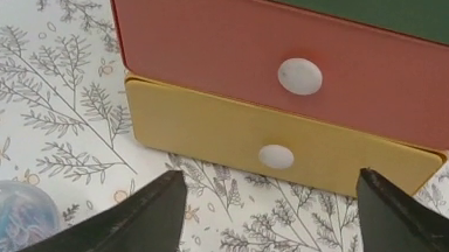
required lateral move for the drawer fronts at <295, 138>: right
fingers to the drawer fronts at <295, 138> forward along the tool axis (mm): 83
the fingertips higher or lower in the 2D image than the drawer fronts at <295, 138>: lower
